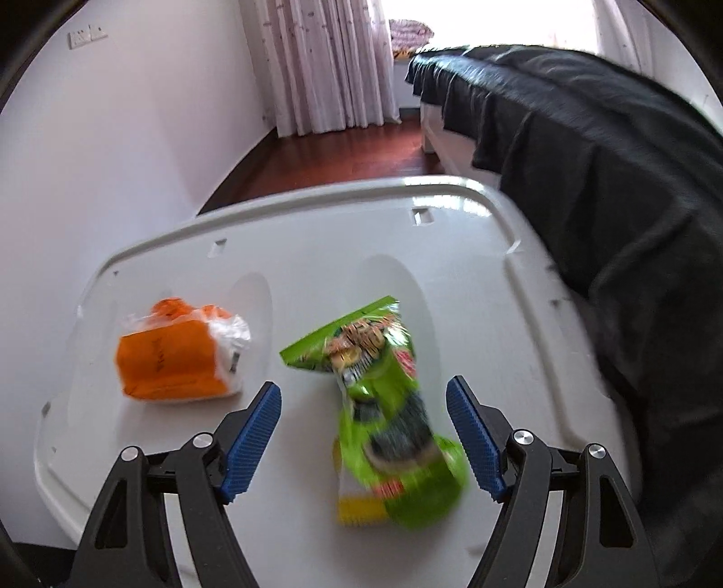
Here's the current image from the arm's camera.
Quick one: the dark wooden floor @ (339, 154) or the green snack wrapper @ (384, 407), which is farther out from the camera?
dark wooden floor
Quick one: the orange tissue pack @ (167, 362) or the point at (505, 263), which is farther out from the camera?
point at (505, 263)
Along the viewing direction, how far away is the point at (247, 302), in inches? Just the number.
8.8
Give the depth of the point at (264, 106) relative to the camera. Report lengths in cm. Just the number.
138.2
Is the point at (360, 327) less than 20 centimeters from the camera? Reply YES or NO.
YES
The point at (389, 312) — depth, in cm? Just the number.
15.2
